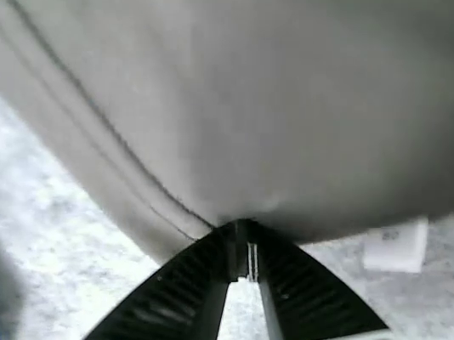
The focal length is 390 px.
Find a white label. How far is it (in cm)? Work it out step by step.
Pixel: (395, 246)
Edge pixels: (361, 253), (426, 245)
Size in the image = sqrt((426 - 361)^2 + (253 - 245)^2) = 65 px
Physical size: about 2.3 cm
Depth = focal length * physical size / size in the image = 390 * 2.3 / 65 = 13.8 cm
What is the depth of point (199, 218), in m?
0.165
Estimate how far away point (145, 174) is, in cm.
15.3
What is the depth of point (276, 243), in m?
0.151
